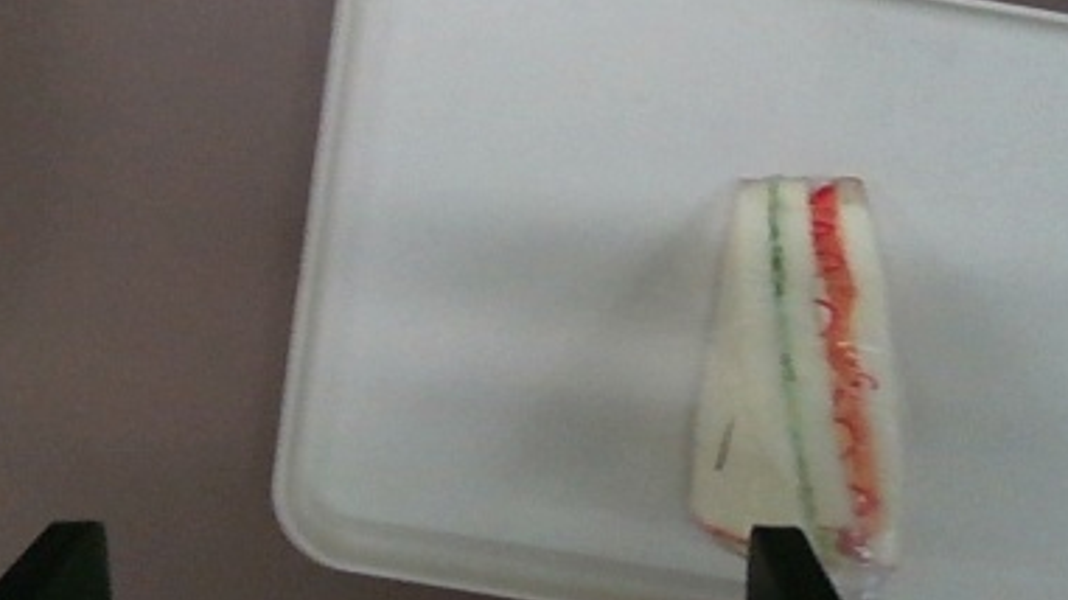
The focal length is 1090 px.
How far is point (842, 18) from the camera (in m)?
0.405
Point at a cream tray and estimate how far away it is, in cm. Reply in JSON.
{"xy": [511, 206], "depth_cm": 42.1}
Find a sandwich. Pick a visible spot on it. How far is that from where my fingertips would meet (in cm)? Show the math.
Where the fingertips would meet: at (437, 536), depth ≈ 16.3 cm
Sandwich: at (811, 391), depth ≈ 42.4 cm
Forward = object depth - fingertip depth = 42.4 - 16.3 = 26.1 cm
Right of the fingertips ≈ 12.7 cm
Down from the fingertips ≈ 2.7 cm
Straight-line distance = sqrt(forward^2 + right^2 + down^2) = sqrt(26.1^2 + 12.7^2 + 2.7^2) = 29.2 cm
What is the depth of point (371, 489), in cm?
44.2
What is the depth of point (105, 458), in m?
0.445
